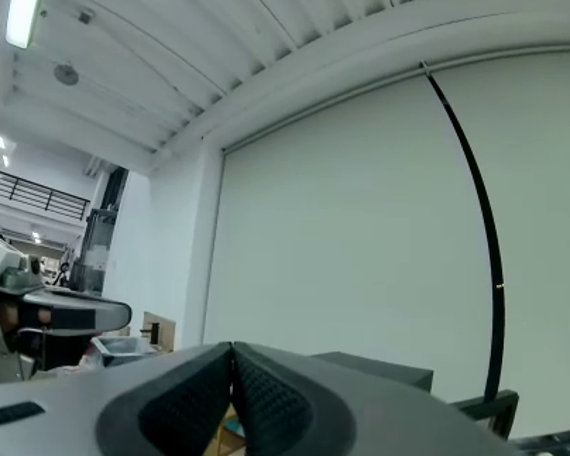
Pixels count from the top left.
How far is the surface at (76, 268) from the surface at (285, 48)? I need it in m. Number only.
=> 6.89
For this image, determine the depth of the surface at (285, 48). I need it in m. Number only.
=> 1.45
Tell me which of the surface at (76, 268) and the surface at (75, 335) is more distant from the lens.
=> surface at (76, 268)
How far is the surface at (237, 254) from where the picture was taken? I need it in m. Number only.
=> 1.60
